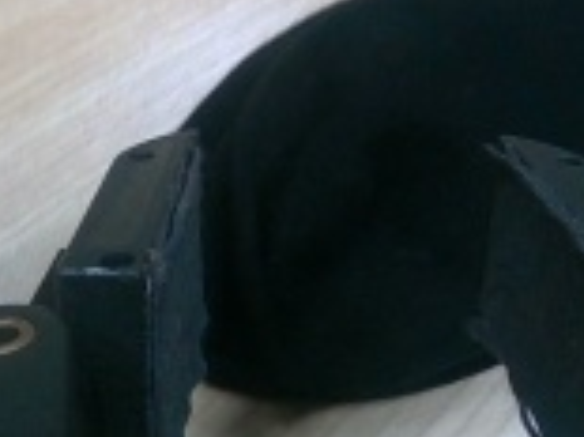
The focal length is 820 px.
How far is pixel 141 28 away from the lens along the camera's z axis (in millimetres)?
165

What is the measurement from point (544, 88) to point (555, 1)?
23 mm

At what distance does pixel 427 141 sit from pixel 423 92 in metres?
0.011

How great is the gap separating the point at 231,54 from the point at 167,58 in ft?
0.043

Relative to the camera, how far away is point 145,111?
0.513 feet

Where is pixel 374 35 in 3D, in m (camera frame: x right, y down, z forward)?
(0.017, -0.037, 0.164)

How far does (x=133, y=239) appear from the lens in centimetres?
7.8

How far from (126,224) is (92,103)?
81 millimetres

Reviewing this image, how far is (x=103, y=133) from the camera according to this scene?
0.153m

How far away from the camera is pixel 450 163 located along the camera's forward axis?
0.154 meters

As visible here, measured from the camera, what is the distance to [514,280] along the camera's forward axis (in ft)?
0.313

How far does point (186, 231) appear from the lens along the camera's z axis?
0.294 ft

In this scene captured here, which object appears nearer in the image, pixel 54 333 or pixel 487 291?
pixel 54 333

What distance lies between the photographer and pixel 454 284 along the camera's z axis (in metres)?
0.141

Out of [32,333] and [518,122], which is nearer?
[32,333]

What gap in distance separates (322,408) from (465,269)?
1.35 inches

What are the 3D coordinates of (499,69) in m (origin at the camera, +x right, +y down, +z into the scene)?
(0.043, -0.031, 0.168)

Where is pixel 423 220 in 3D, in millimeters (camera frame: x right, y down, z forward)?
(23, 0, 147)

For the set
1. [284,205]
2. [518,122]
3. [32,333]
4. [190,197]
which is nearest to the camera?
[32,333]

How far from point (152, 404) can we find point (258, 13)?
0.114 meters

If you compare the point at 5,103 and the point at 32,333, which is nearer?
the point at 32,333

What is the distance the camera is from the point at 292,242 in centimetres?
13.4

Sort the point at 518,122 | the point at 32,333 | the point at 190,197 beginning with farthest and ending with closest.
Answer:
the point at 518,122 > the point at 190,197 > the point at 32,333
